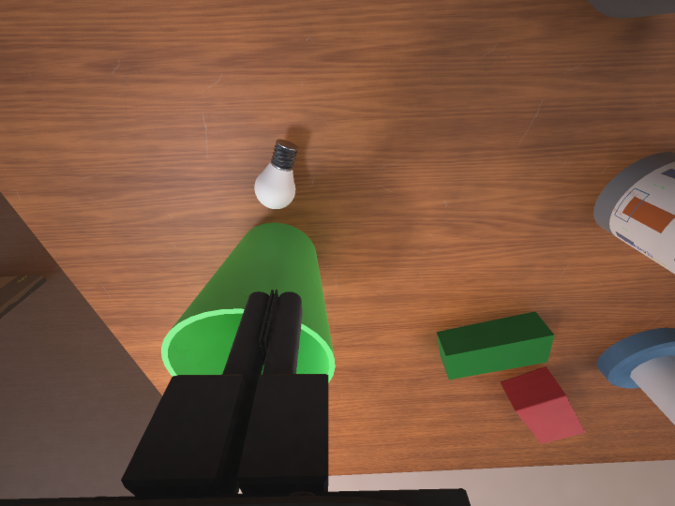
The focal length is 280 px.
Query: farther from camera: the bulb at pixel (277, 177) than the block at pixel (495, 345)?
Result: no
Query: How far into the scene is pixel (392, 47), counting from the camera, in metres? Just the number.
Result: 0.149
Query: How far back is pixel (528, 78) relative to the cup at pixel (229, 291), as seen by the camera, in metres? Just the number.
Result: 0.027
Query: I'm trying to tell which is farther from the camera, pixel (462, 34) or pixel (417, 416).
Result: pixel (417, 416)
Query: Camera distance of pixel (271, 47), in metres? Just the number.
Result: 0.148
